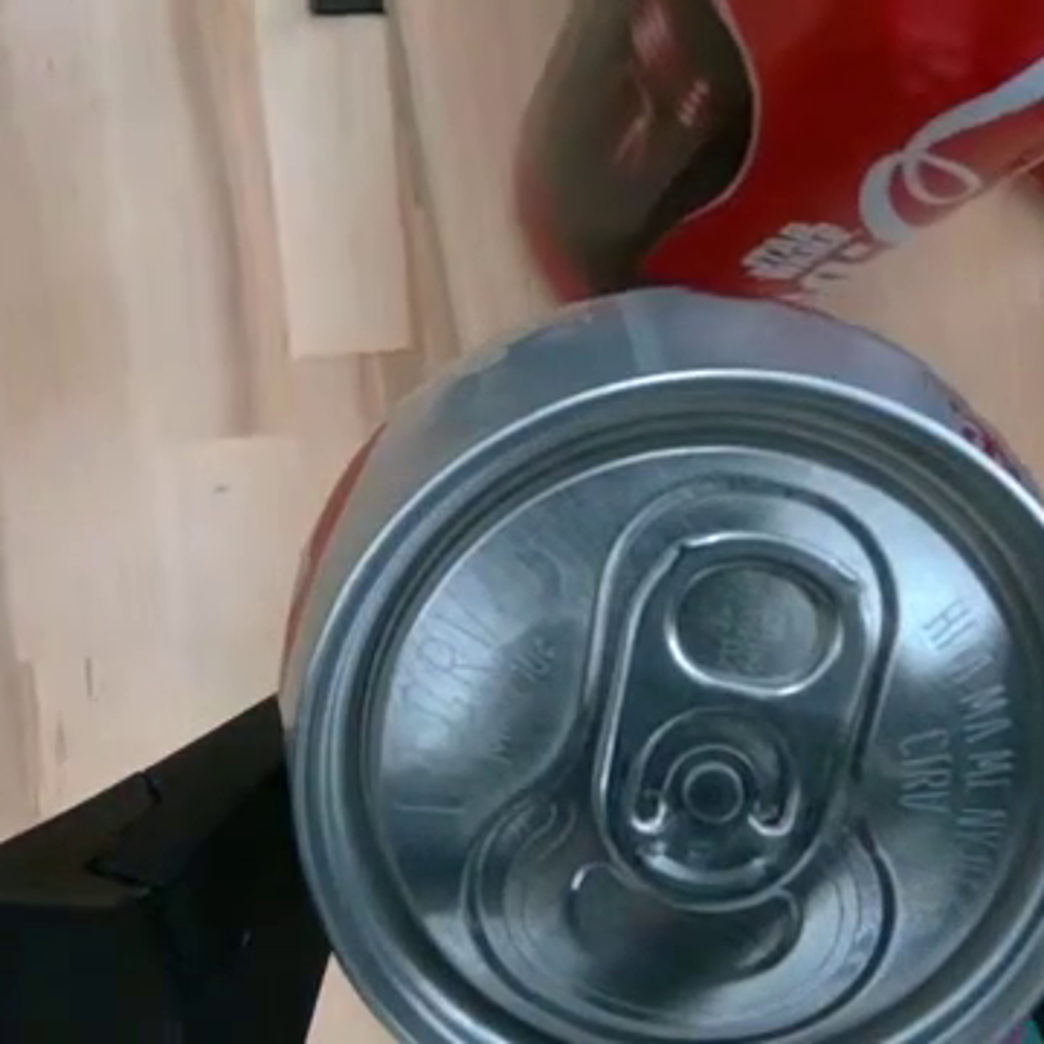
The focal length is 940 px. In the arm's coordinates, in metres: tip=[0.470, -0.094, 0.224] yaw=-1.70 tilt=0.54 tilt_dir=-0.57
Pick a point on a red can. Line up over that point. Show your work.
Red can: at (764, 131)
Spot straight below the gripper: (663, 687)
Offset right in the image ≈ 0.011 m
Offset up in the image ≈ 0.065 m
Image right, in the arm's axes = (cos(yaw), sin(yaw)) = (cos(-1.70), sin(-1.70)) = (-0.129, -0.992)
Image up, in the arm's axes = (-sin(yaw), cos(yaw)) = (0.992, -0.129)
Move = offset right * image right + offset up * image up = 0.011 * (-0.129, -0.992) + 0.065 * (0.992, -0.129) = (0.063, -0.019) m
Goal = tip + move = (0.470, -0.094) + (0.063, -0.019) = (0.533, -0.113) m
Distance to move = sqrt(0.063^2 + (-0.019)^2) = 0.066 m
Lined up already (within 0.02 m)? 0.066 >= 0.02, so no
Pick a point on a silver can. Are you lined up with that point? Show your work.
Silver can: at (711, 758)
Spot straight below the gripper: (663, 687)
Offset right in the image ≈ -0.010 m (measured parallel to the ground, though from here the point appears right of the landing spot)
Offset up in the image ≈ -0.003 m
Image right, in the arm's axes = (cos(yaw), sin(yaw)) = (cos(-1.70), sin(-1.70)) = (-0.129, -0.992)
Image up, in the arm's axes = (-sin(yaw), cos(yaw)) = (0.992, -0.129)
Move = offset right * image right + offset up * image up = -0.010 * (-0.129, -0.992) + (-0.003) * (0.992, -0.129) = (-0.002, 0.010) m
Goal = tip + move = (0.470, -0.094) + (-0.002, 0.010) = (0.468, -0.084) m
Distance to move = sqrt((-0.002)^2 + 0.010^2) = 0.010 m
Lined up (within 0.02 m)? 0.010 < 0.02, so yes
